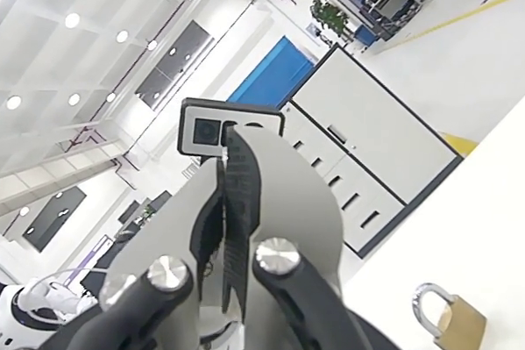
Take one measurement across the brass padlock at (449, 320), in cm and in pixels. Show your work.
Physical size ≈ 4.1 cm
Edge pixels: (433, 340), (465, 301)
Size in the image = √((465 − 433)² + (340 − 301)²) = 50 px
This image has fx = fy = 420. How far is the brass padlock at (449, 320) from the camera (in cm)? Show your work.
Distance = focal length × physical size / size in the image = 420 × 4.1 / 50 = 34.4 cm
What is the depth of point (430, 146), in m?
1.94
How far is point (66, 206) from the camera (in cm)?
621.8
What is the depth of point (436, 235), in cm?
48.8
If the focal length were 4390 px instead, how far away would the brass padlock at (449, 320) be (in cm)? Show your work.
Distance = focal length × physical size / size in the image = 4390 × 4.1 / 50 = 360.0 cm
